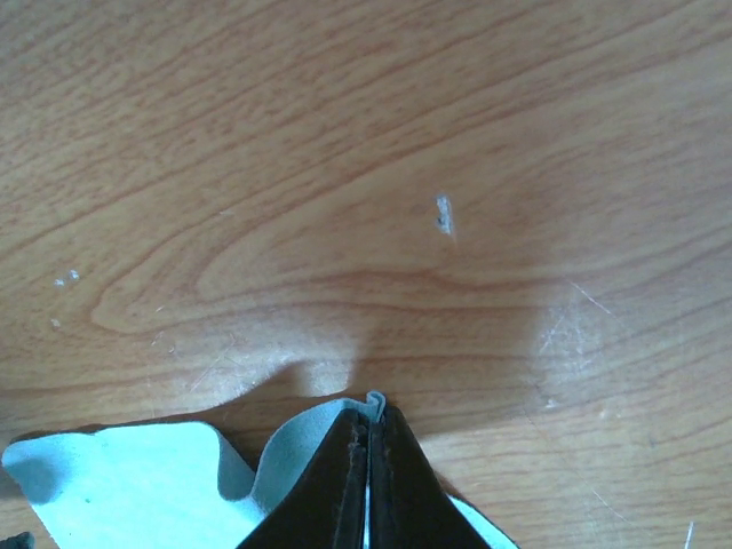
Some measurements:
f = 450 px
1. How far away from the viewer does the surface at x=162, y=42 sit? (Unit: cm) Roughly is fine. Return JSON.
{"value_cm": 7}
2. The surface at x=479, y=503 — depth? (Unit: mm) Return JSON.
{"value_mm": 101}
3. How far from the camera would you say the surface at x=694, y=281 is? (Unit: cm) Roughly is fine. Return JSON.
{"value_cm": 8}
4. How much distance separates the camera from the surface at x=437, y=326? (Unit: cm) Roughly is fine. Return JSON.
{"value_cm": 9}
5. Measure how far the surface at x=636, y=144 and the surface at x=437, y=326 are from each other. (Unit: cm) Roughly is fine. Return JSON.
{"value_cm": 4}
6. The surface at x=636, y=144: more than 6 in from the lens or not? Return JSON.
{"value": false}
